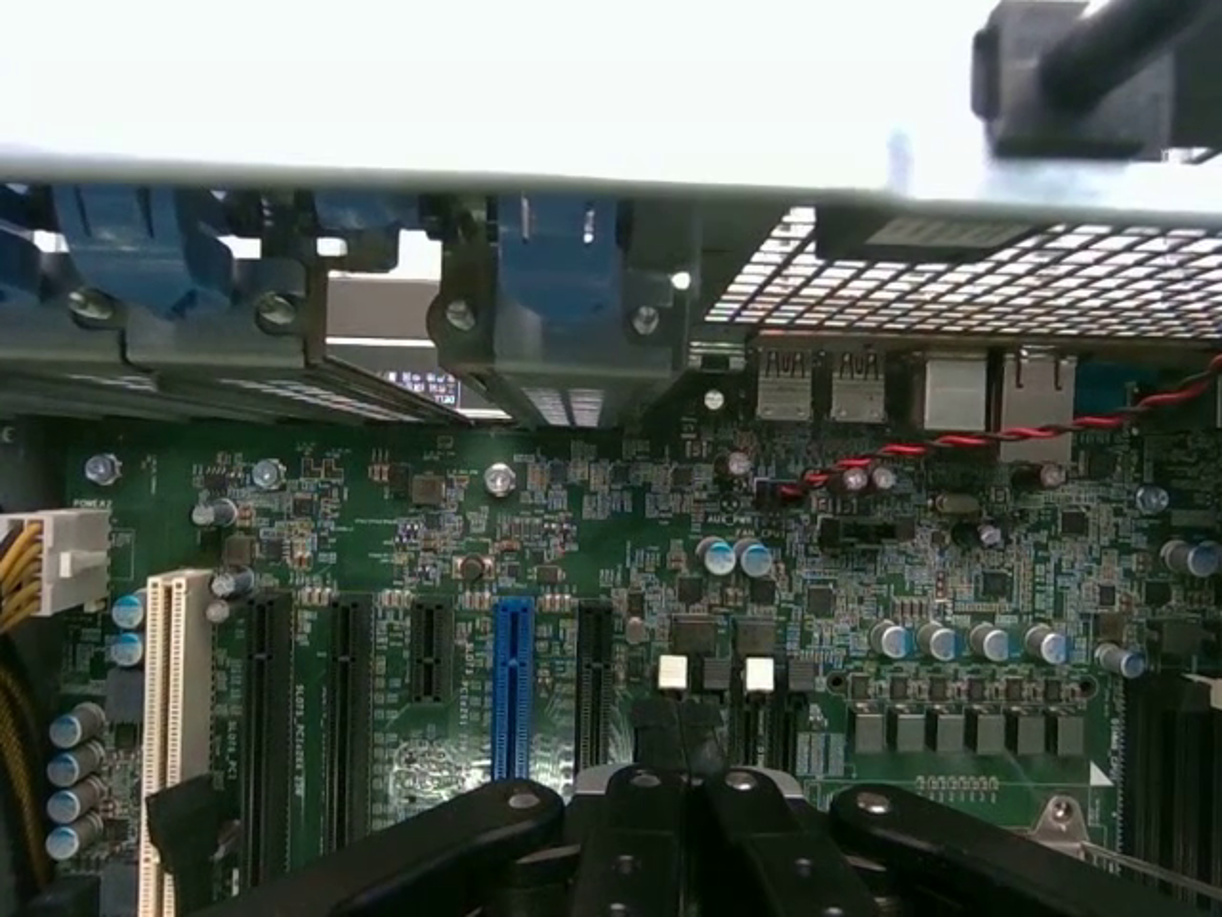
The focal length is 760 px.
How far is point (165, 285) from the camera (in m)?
0.072
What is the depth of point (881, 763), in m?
0.194
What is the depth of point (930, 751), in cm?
19.4
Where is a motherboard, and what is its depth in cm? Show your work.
Position in the image: (447, 610)
Opposite edges: (63, 670), (1129, 649)
Apparent size = √((1129 - 63)² + (670 - 649)²) = 1066 px
Actual size ≈ 27.4 cm
Distance = focal length × actual size / apparent size = 760 × 27.4 / 1066 = 19.5 cm
